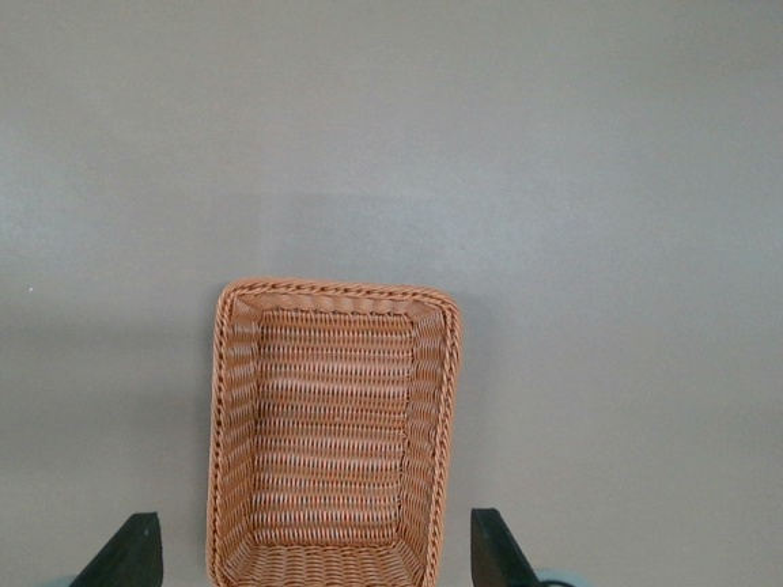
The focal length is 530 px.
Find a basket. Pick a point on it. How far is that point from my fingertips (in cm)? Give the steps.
Where the fingertips would meet: pixel (316, 519), depth ~ 16.4 cm
Basket: pixel (335, 377), depth ~ 58.7 cm
Forward = object depth - fingertip depth = 58.7 - 16.4 = 42.3 cm
Right of the fingertips ~ -0.7 cm
Down from the fingertips ~ -0.5 cm
Total distance = sqrt(forward**2 + right**2 + down**2) = sqrt(42.3**2 + (-0.7)**2 + (-0.5)**2) = 42.3 cm
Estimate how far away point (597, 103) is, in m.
0.562
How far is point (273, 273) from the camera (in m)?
0.576
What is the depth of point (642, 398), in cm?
59.8
